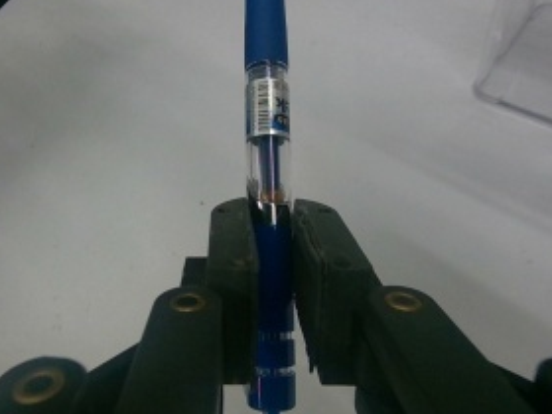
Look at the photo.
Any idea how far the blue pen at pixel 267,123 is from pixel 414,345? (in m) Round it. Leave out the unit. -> 0.05
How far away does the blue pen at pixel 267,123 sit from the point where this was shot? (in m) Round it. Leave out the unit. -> 0.09
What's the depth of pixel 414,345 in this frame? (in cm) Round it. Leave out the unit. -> 6
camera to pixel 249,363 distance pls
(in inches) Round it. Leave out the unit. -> 3
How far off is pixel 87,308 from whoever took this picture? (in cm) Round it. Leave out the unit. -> 19
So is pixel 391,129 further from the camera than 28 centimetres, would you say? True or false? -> false
